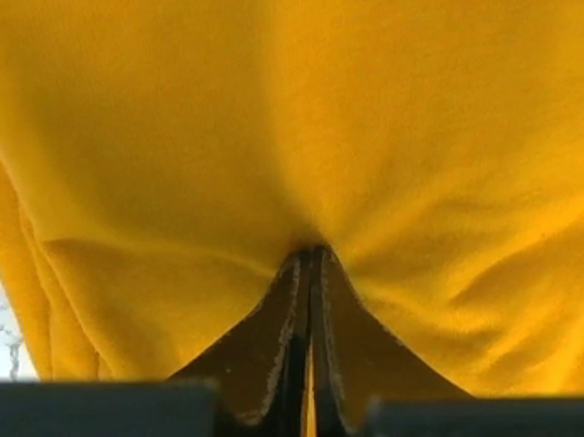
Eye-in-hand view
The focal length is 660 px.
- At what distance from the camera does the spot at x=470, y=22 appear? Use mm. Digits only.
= 123
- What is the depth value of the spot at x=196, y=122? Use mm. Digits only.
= 124
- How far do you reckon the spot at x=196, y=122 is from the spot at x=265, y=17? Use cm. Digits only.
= 2.3
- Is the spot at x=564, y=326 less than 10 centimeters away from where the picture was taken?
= no
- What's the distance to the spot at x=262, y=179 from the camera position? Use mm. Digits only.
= 130
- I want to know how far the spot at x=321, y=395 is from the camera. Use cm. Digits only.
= 7.6
